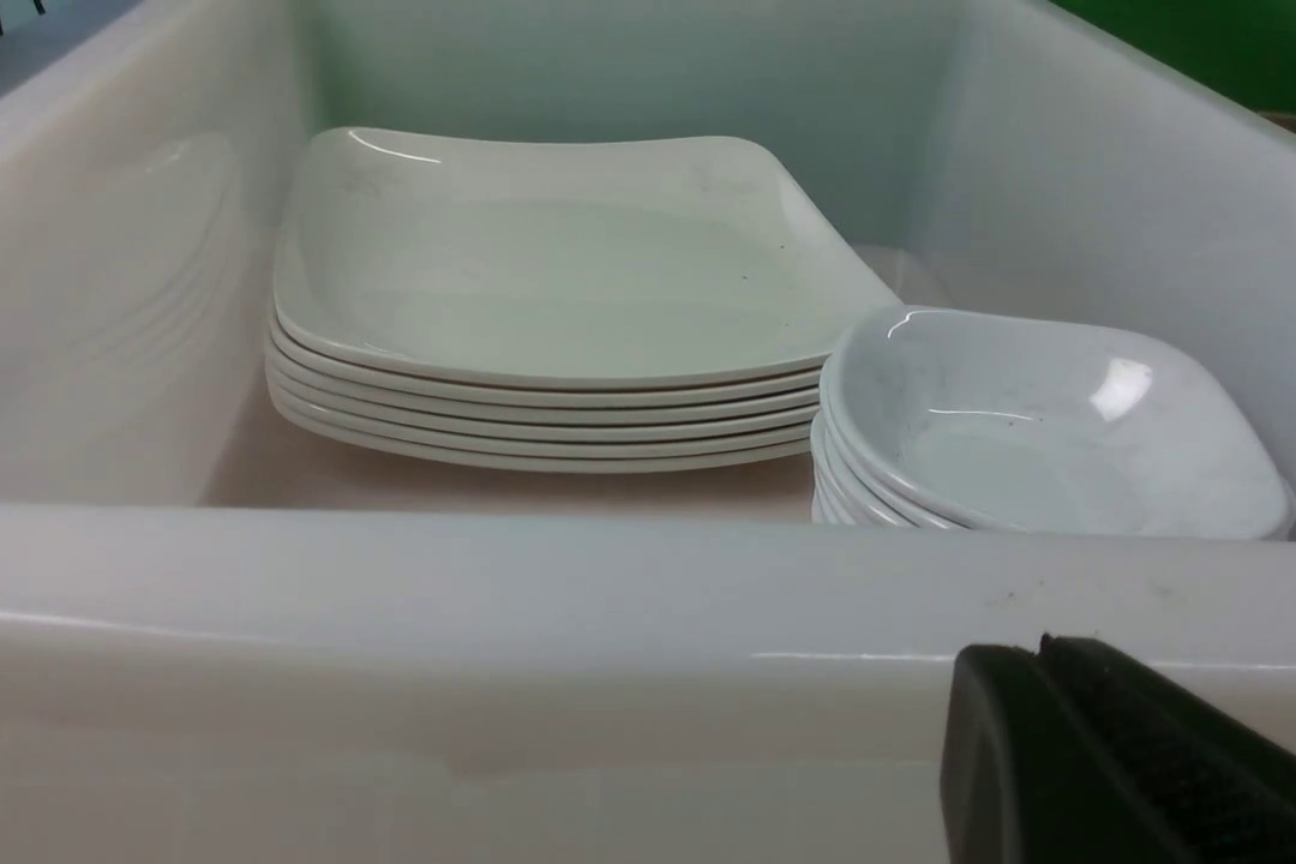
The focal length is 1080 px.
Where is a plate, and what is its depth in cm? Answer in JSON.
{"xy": [631, 265], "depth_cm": 47.1}
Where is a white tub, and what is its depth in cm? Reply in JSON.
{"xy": [738, 679], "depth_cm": 13.2}
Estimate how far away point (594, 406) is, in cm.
33.6
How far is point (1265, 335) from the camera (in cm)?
32.3
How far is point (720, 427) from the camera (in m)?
0.35
